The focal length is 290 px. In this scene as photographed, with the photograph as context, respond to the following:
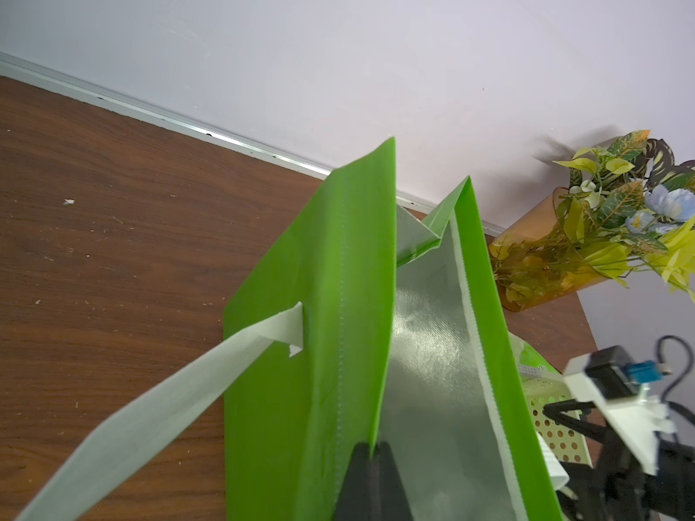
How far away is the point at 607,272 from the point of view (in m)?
0.414

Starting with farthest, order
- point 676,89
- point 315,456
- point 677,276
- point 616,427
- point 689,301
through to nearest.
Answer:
point 689,301 > point 676,89 > point 677,276 > point 616,427 > point 315,456

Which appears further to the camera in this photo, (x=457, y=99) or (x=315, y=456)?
(x=457, y=99)

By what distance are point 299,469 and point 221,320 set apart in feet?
0.807

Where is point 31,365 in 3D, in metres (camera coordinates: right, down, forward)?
(-0.269, 0.083, 0.258)

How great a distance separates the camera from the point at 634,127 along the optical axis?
469 millimetres

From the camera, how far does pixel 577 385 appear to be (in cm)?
23.3

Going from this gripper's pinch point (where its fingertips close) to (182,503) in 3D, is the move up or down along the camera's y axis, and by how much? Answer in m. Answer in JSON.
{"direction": "down", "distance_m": 0.144}

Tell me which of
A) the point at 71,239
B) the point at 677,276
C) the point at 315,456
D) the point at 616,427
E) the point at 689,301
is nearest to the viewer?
the point at 315,456

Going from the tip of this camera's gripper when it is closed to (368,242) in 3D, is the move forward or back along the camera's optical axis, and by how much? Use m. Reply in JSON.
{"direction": "forward", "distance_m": 0.026}

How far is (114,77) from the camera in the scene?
40.5 centimetres

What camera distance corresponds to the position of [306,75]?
0.410 metres

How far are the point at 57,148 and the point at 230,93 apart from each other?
0.202 meters

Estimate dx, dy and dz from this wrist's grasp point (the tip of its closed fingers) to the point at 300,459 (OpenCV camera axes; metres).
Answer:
(-0.025, 0.022, 0.028)

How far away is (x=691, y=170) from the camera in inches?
16.39

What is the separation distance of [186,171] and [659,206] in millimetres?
614

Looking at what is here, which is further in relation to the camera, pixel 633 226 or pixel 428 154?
pixel 428 154

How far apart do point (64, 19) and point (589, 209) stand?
27.52 inches

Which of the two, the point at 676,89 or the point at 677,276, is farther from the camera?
the point at 676,89

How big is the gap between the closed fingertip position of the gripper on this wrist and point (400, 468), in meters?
0.126

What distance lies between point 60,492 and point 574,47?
57.2cm

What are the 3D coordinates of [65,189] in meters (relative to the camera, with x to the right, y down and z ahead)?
(-0.300, -0.070, 0.335)

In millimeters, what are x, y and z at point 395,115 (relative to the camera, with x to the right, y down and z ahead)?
(75, -205, 456)

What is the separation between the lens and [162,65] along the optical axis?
397 mm

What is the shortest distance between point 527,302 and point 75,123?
712 mm

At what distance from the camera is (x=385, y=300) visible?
103 millimetres

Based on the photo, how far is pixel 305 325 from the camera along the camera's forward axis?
137 millimetres
